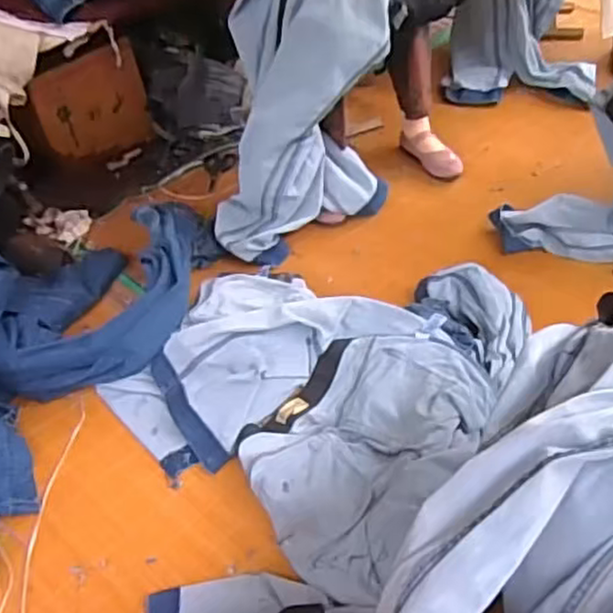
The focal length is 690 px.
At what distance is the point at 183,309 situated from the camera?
1312mm

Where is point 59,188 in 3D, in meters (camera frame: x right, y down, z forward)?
(-0.670, -0.317, 1.960)

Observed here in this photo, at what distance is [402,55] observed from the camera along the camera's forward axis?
1.703 meters

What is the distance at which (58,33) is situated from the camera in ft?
5.272

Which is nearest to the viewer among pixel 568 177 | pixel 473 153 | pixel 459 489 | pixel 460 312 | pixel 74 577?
pixel 459 489

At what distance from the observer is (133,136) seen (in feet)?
6.753

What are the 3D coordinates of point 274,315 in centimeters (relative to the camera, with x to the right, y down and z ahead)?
(-5.5, 1.8, 125.4)

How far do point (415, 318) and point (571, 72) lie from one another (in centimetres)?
124.8

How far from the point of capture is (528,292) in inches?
61.78

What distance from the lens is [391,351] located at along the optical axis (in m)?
1.189

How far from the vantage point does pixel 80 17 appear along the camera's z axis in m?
1.632

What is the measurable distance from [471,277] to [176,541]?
0.727 metres

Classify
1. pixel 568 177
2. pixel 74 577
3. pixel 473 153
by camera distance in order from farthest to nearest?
pixel 473 153 → pixel 568 177 → pixel 74 577

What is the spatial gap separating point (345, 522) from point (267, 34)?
1.088 meters

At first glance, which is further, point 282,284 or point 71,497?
point 282,284

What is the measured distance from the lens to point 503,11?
7.079ft

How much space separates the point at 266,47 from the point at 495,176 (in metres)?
0.670

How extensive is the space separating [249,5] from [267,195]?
420mm

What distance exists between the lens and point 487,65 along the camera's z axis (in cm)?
220.8

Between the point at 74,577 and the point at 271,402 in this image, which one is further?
the point at 271,402

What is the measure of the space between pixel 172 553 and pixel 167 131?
1393 millimetres

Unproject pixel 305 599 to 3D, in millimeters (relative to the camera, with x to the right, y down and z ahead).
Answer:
(-2, 409, 934)

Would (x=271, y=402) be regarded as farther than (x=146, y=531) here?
Yes
